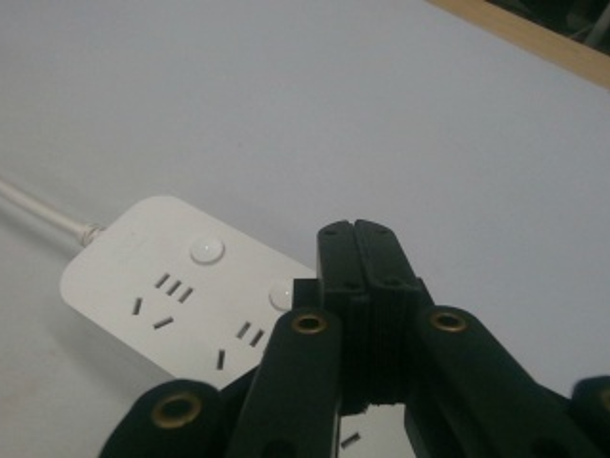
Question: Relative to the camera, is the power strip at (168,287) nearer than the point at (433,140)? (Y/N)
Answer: Y

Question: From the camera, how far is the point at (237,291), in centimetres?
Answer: 17.4cm

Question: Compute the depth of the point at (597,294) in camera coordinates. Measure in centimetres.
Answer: 22.2cm

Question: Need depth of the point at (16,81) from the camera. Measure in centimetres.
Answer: 29.3cm

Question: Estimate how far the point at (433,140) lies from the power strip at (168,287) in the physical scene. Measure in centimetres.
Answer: 20.3cm

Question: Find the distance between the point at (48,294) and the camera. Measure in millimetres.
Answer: 199mm

